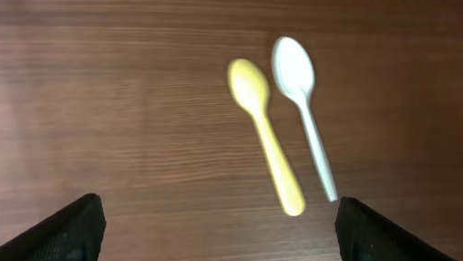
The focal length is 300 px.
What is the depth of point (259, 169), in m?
0.286
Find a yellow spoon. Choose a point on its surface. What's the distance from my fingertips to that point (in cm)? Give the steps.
Where the fingertips would meet: at (219, 209), depth ~ 9.5 cm
Yellow spoon: at (250, 87), depth ~ 27.8 cm
Ahead = object depth - fingertip depth = 27.8 - 9.5 = 18.3 cm
Right of the fingertips ~ 2.9 cm
Down from the fingertips ~ -4.8 cm
Total distance = sqrt(ahead**2 + right**2 + down**2) = sqrt(18.3**2 + 2.9**2 + (-4.8)**2) = 19.1 cm
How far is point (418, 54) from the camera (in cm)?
32.2
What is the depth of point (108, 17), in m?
0.272
